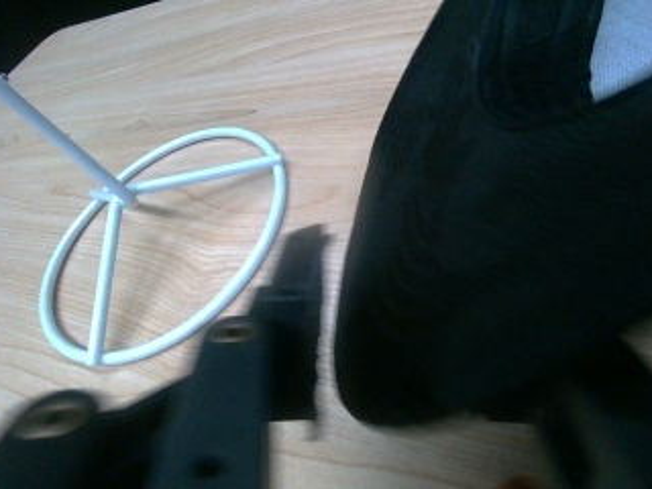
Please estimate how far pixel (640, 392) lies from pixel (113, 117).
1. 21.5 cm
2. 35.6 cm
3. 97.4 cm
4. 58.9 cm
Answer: 2.
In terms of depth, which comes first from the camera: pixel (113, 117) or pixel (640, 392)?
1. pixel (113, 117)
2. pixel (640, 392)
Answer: 2.
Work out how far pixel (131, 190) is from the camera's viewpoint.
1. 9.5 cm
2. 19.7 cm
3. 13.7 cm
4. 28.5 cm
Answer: 2.
